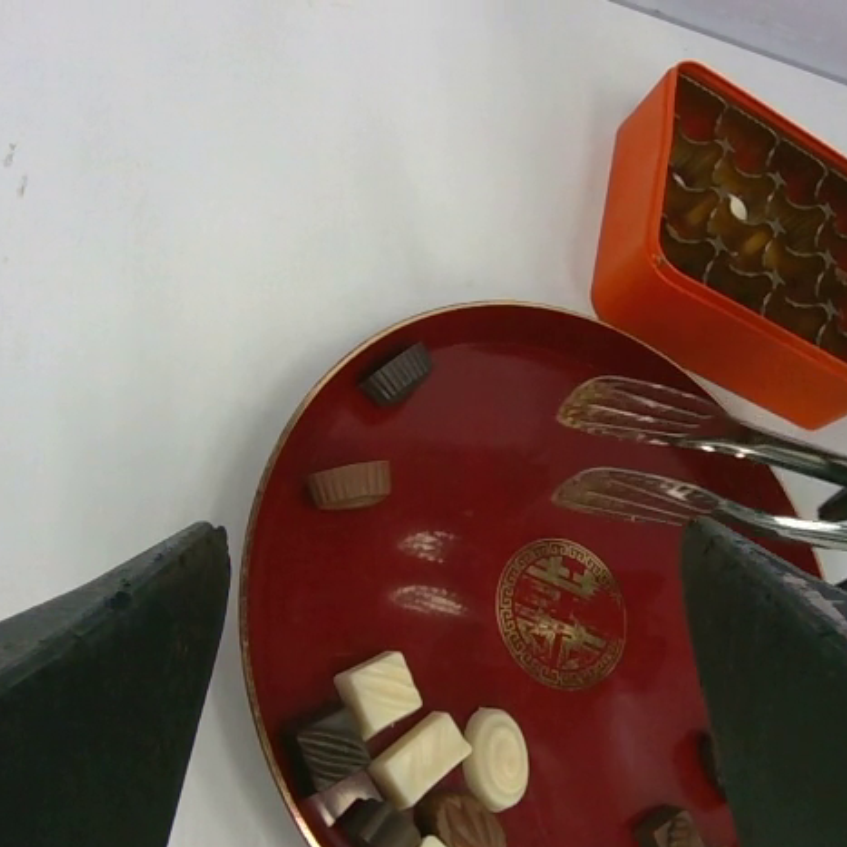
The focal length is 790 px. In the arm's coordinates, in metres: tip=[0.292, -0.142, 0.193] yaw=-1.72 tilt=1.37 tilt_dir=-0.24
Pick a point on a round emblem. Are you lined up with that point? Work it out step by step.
Round emblem: pixel (559, 593)
Spot straight below the gripper: (265, 678)
Error right in the picture ~ 0.131 m
Error up in the picture ~ 0.048 m
Picture right, in the arm's axes = (cos(yaw), sin(yaw)) = (cos(-1.72), sin(-1.72)) = (-0.149, -0.989)
Picture up, in the arm's axes = (-sin(yaw), cos(yaw)) = (0.989, -0.149)
Move = error right * picture right + error up * picture up = 0.131 * (-0.149, -0.989) + 0.048 * (0.989, -0.149) = (0.028, -0.137) m
New position = tip + move = (0.292, -0.142) + (0.028, -0.137) = (0.320, -0.279) m
Distance to move = sqrt(0.028**2 + (-0.137)**2) = 0.140 m
Lined up (within 0.02 m)? 0.140 >= 0.02, so no
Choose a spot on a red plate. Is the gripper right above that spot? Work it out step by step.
Red plate: pixel (463, 575)
Spot straight below the gripper: (265, 678)
Error right in the picture ~ 0.083 m
Error up in the picture ~ 0.051 m
Picture right, in the arm's axes = (cos(yaw), sin(yaw)) = (cos(-1.72), sin(-1.72)) = (-0.149, -0.989)
Picture up, in the arm's axes = (-sin(yaw), cos(yaw)) = (0.989, -0.149)
Move = error right * picture right + error up * picture up = 0.083 * (-0.149, -0.989) + 0.051 * (0.989, -0.149) = (0.038, -0.090) m
New position = tip + move = (0.292, -0.142) + (0.038, -0.090) = (0.330, -0.232) m
Distance to move = sqrt(0.038**2 + (-0.090)**2) = 0.098 m
Lined up (within 0.02 m)? 0.098 >= 0.02, so no
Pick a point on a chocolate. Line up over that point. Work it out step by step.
Chocolate: pixel (457, 817)
Spot straight below the gripper: (265, 678)
Error right in the picture ~ 0.075 m
Error up in the picture ~ -0.045 m
Picture right, in the arm's axes = (cos(yaw), sin(yaw)) = (cos(-1.72), sin(-1.72)) = (-0.149, -0.989)
Picture up, in the arm's axes = (-sin(yaw), cos(yaw)) = (0.989, -0.149)
Move = error right * picture right + error up * picture up = 0.075 * (-0.149, -0.989) + (-0.045) * (0.989, -0.149) = (-0.056, -0.067) m
New position = tip + move = (0.292, -0.142) + (-0.056, -0.067) = (0.236, -0.209) m
Distance to move = sqrt((-0.056)**2 + (-0.067)**2) = 0.087 m
Lined up before moving (within 0.02 m)? 0.087 >= 0.02, so no
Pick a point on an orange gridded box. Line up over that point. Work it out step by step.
Orange gridded box: pixel (746, 280)
Spot straight below the gripper: (265, 678)
Error right in the picture ~ 0.244 m
Error up in the picture ~ 0.234 m
Picture right, in the arm's axes = (cos(yaw), sin(yaw)) = (cos(-1.72), sin(-1.72)) = (-0.149, -0.989)
Picture up, in the arm's axes = (-sin(yaw), cos(yaw)) = (0.989, -0.149)
Move = error right * picture right + error up * picture up = 0.244 * (-0.149, -0.989) + 0.234 * (0.989, -0.149) = (0.195, -0.276) m
New position = tip + move = (0.292, -0.142) + (0.195, -0.276) = (0.487, -0.418) m
Distance to move = sqrt(0.195**2 + (-0.276)**2) = 0.338 m
Lined up before moving (within 0.02 m)? 0.338 >= 0.02, so no
